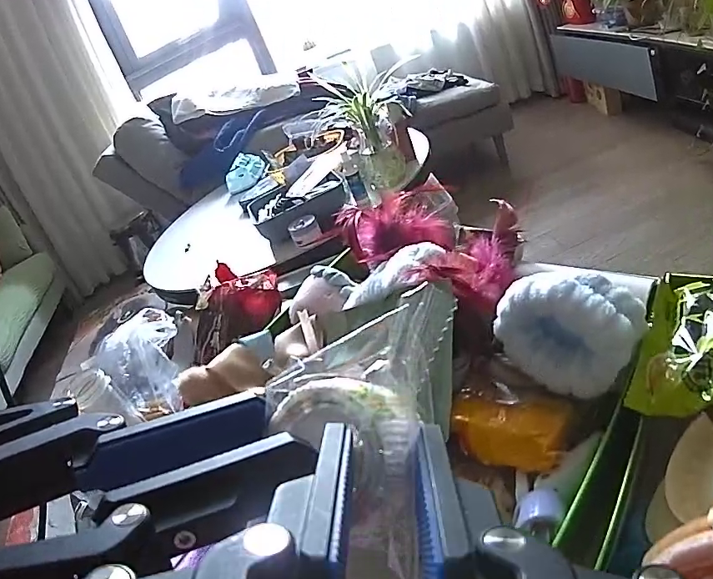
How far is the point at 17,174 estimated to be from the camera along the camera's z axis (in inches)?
81.84

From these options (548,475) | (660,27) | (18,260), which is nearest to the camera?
(548,475)

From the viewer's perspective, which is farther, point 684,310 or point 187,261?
point 187,261

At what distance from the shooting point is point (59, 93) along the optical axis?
1.982 m

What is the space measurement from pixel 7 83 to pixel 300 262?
2.067 m

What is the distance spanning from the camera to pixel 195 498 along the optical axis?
10.3 cm

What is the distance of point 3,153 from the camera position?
2.014m

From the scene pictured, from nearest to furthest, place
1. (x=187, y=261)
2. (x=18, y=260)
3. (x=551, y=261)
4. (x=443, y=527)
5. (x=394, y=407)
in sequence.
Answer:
(x=443, y=527), (x=394, y=407), (x=187, y=261), (x=551, y=261), (x=18, y=260)

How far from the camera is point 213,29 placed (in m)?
2.197

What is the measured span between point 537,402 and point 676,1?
1.864 m

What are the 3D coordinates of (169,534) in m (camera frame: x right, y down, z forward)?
(-0.040, 0.050, 0.093)

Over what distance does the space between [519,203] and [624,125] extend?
0.720 metres

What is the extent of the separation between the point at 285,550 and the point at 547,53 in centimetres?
264.7

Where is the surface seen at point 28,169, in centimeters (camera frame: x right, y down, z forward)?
(-160.5, -59.8, 208.8)

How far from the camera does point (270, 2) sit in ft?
7.104

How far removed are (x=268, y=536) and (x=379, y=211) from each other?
1.128ft

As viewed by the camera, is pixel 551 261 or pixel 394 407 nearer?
pixel 394 407

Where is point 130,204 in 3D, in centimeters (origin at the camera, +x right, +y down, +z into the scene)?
(-111.0, -42.1, 232.3)

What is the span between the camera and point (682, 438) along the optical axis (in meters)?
0.208

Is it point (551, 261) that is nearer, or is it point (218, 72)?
point (551, 261)

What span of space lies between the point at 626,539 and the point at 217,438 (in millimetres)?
177

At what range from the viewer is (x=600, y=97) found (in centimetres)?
199.8

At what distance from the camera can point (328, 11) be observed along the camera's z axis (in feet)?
7.263
